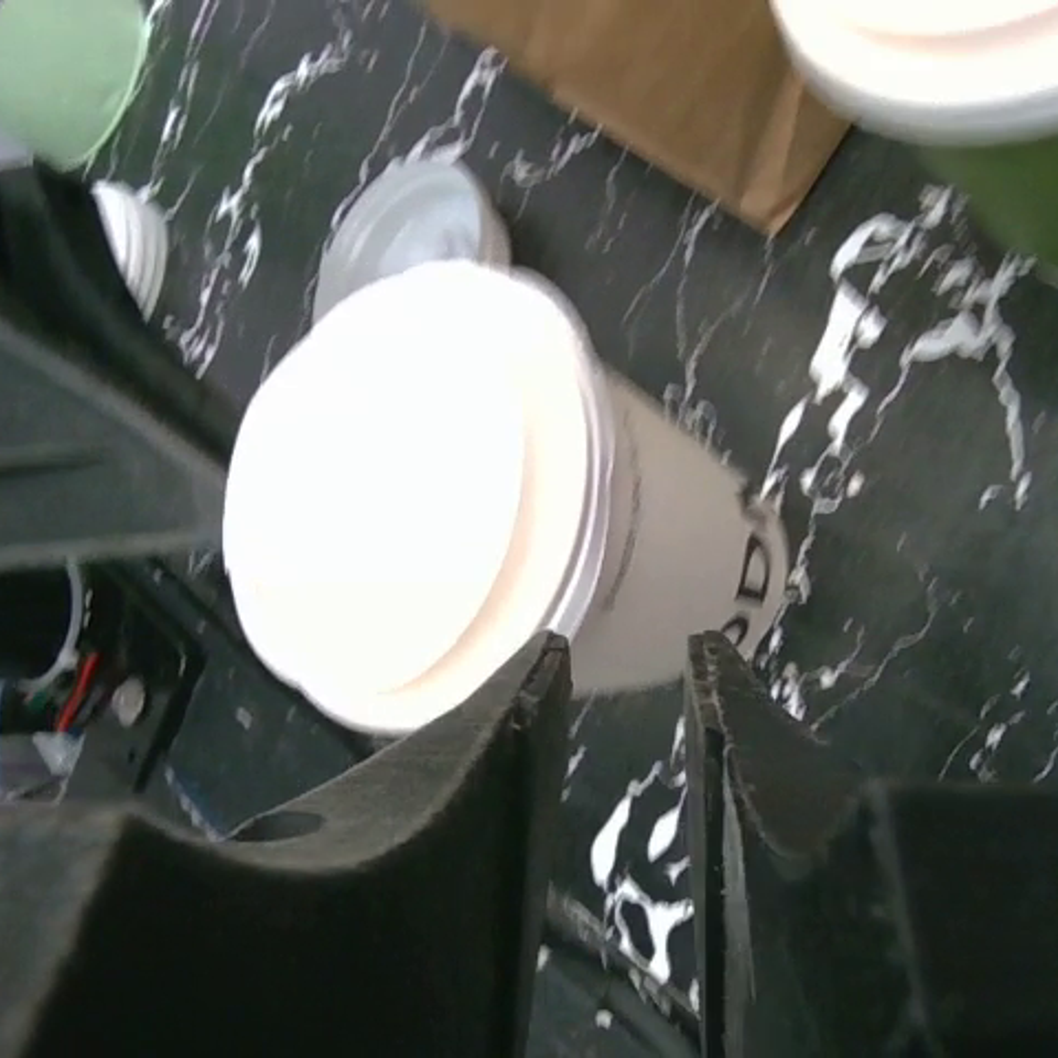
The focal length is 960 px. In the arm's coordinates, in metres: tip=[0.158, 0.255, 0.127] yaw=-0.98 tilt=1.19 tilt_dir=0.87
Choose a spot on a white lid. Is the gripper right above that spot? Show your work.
White lid: at (430, 386)
Spot straight below the gripper: (886, 692)
Gap right in the image ≈ -0.035 m
Gap up in the image ≈ 0.049 m
Image right, in the arm's axes = (cos(yaw), sin(yaw)) = (cos(-0.98), sin(-0.98)) = (0.557, -0.830)
Image up, in the arm's axes = (-sin(yaw), cos(yaw)) = (0.830, 0.557)
Move = gap right × image right + gap up × image up = -0.035 × (0.557, -0.830) + 0.049 × (0.830, 0.557) = (0.021, 0.056) m
New position = tip + move = (0.158, 0.255) + (0.021, 0.056) = (0.179, 0.311) m
Distance to move = √(0.021² + 0.056²) = 0.060 m
Lined up (within 0.02 m)? 0.060 ≥ 0.02, so no
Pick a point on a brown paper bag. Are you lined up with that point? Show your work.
Brown paper bag: at (671, 71)
Spot straight below the gripper: (886, 692)
Gap right in the image ≈ -0.017 m
Gap up in the image ≈ 0.143 m
Image right, in the arm's axes = (cos(yaw), sin(yaw)) = (cos(-0.98), sin(-0.98)) = (0.557, -0.830)
Image up, in the arm's axes = (-sin(yaw), cos(yaw)) = (0.830, 0.557)
Move = gap right × image right + gap up × image up = -0.017 × (0.557, -0.830) + 0.143 × (0.830, 0.557) = (0.109, 0.094) m
New position = tip + move = (0.158, 0.255) + (0.109, 0.094) = (0.267, 0.349) m
Distance to move = √(0.109² + 0.094²) = 0.144 m
Lined up (within 0.02 m)? 0.144 ≥ 0.02, so no
